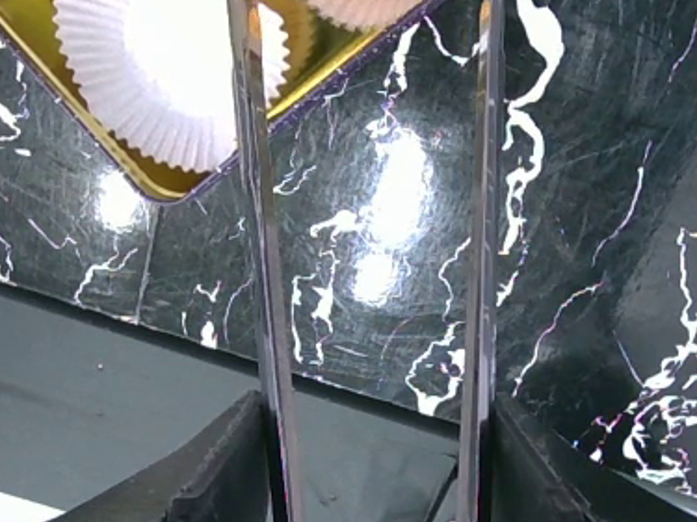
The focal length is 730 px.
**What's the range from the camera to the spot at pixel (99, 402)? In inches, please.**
13.9 inches

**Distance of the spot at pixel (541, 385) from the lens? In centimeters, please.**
32.3 centimeters

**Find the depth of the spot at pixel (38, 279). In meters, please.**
0.334 meters

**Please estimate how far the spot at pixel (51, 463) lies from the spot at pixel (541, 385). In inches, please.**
9.8 inches

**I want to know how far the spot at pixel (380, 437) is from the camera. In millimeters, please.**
343 millimeters

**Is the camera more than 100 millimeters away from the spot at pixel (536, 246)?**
yes

